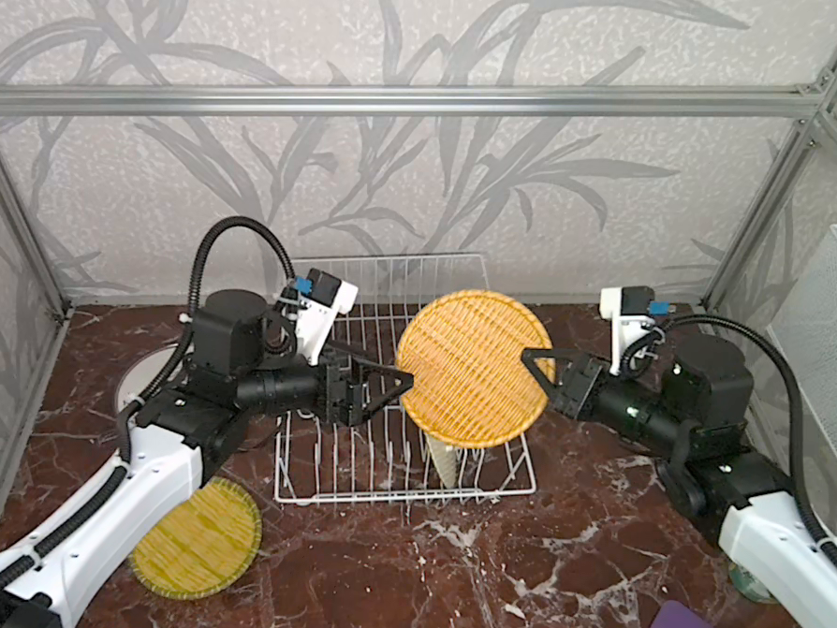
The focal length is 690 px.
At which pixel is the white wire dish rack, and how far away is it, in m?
(394, 464), 1.028 m
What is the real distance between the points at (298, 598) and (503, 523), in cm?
30.1
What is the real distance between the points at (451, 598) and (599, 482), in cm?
28.8
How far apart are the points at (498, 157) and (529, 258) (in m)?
0.223
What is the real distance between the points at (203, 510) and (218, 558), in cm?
7.4
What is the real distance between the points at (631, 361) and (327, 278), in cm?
31.1
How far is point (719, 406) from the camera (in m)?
0.587
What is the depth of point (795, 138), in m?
1.014
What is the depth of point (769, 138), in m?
1.038
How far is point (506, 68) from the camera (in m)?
0.959
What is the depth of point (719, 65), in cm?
95.3
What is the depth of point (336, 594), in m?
0.901
